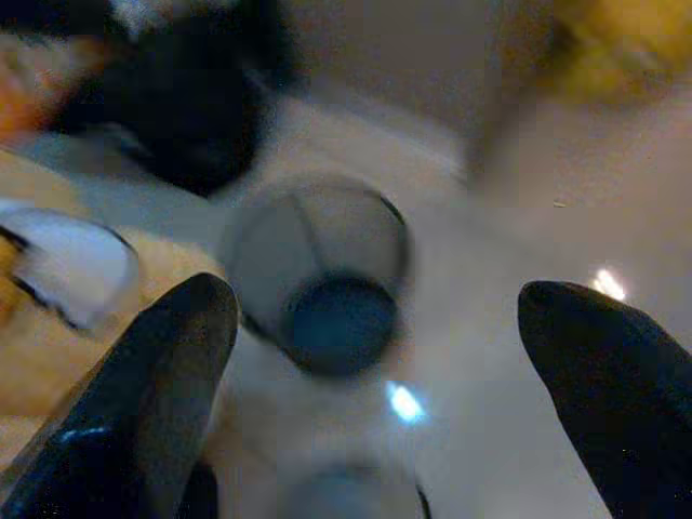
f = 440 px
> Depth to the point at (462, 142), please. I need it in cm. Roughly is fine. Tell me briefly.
The camera sees the point at (462, 142) at a depth of 92 centimeters.
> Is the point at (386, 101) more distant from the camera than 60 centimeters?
yes
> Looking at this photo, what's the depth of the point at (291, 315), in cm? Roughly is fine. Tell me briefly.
The point at (291, 315) lies at roughly 82 centimeters from the camera.
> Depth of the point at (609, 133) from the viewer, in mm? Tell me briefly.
In camera coordinates, the point at (609, 133) has a depth of 890 millimeters.
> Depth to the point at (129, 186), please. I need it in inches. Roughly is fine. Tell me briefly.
The z-distance from the camera to the point at (129, 186) is 41 inches.
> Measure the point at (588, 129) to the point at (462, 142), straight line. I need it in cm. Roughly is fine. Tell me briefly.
From the point at (588, 129) to the point at (462, 142) it is 26 centimeters.
